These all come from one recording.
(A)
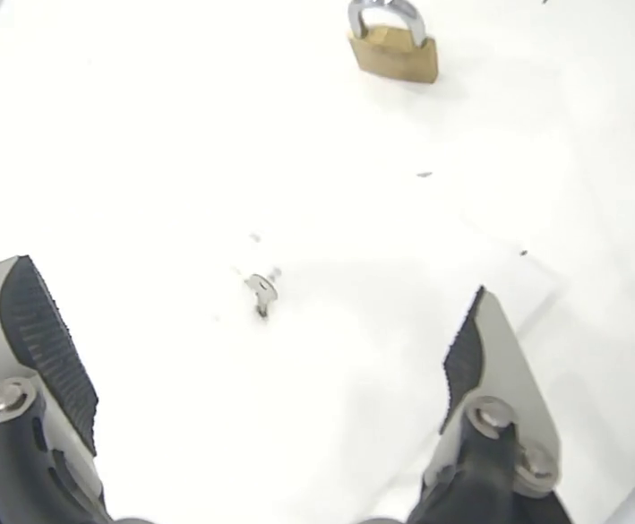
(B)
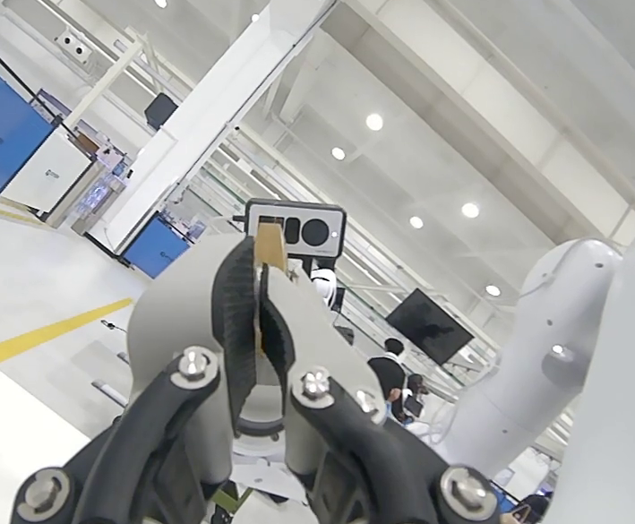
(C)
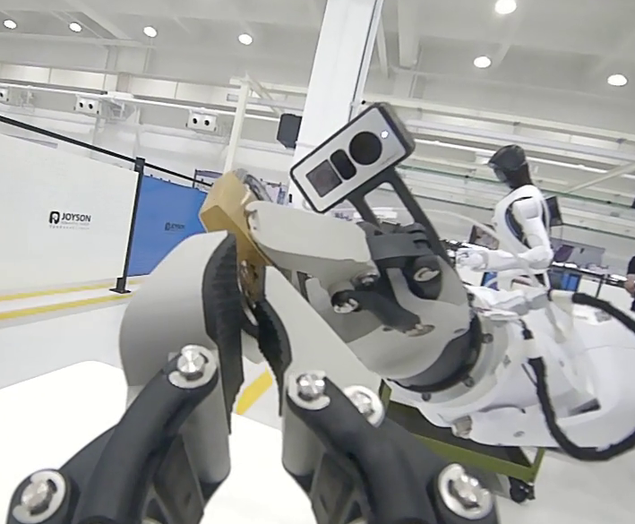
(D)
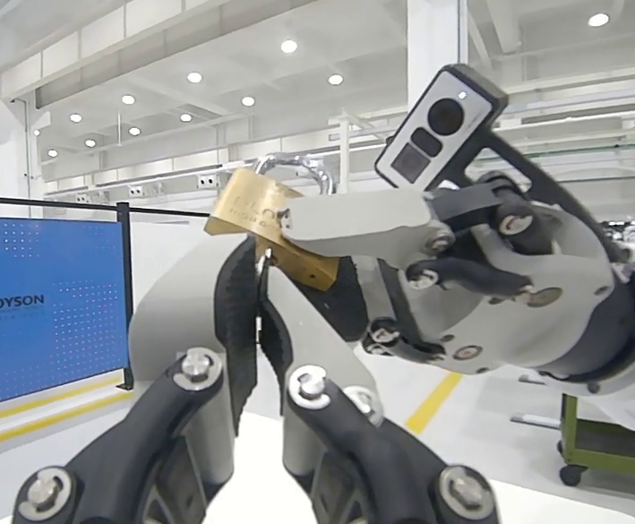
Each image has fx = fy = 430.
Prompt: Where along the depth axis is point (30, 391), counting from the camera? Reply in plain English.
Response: Relative to the camera, point (30, 391) sits at a depth of 79.5 inches.

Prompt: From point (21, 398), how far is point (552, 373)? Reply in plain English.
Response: A string stretched from point (21, 398) to point (552, 373) would measure 97.7 inches.

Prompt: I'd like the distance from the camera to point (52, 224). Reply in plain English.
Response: By my estimate, point (52, 224) is 84.0 inches from the camera.

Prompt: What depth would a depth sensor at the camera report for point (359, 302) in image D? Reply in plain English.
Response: Point (359, 302) in image D lies at roughly 6.3 inches from the camera.

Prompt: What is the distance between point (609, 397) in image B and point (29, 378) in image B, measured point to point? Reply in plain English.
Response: The distance from point (609, 397) in image B to point (29, 378) in image B is 91.0 inches.

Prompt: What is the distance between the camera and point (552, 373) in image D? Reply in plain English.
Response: Point (552, 373) in image D has a depth from the camera of 8.0 inches.

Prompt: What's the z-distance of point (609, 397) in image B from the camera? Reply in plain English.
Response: Relative to the camera, point (609, 397) in image B sits at a depth of 10.9 inches.

